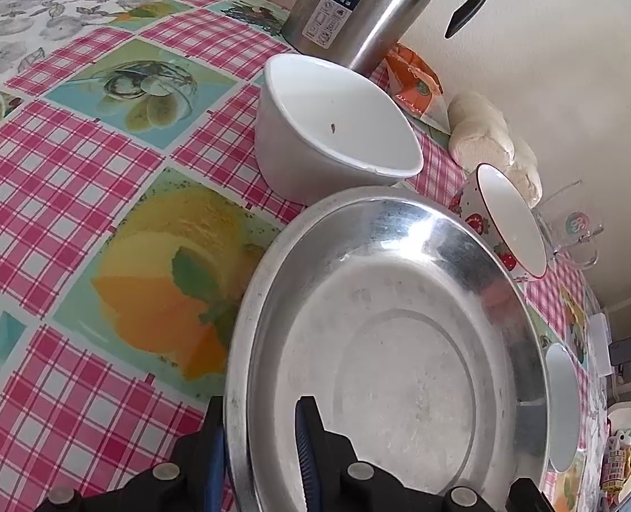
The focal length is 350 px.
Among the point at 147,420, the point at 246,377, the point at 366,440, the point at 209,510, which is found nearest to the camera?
the point at 209,510

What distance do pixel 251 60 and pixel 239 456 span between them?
0.332 metres

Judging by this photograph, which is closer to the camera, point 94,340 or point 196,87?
point 94,340

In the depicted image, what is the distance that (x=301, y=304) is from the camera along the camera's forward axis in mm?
163

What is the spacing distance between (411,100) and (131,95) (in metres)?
0.297

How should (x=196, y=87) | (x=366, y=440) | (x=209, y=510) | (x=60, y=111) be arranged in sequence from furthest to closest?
(x=196, y=87) > (x=60, y=111) > (x=366, y=440) > (x=209, y=510)

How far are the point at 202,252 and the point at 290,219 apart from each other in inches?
2.57

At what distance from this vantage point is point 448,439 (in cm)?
17.4

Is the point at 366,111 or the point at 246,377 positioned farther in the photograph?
the point at 366,111

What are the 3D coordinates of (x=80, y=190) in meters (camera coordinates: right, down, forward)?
(-0.131, -0.044, 0.162)

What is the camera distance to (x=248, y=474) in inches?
3.49

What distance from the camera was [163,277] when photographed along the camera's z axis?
16.5 cm

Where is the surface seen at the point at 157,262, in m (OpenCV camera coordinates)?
(-0.082, 0.001, 0.167)

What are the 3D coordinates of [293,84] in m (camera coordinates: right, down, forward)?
(-0.011, -0.128, 0.232)

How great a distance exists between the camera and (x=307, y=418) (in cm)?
9.6

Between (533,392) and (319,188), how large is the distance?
20.7cm

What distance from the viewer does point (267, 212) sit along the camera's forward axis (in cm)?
21.7

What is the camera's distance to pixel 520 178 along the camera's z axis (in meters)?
0.375

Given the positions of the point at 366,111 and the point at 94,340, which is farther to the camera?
the point at 366,111

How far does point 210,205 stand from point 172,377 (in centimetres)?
10.3

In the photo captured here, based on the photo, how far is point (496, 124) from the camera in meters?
0.362

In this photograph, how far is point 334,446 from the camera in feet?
0.276

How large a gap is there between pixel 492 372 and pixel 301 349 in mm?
150
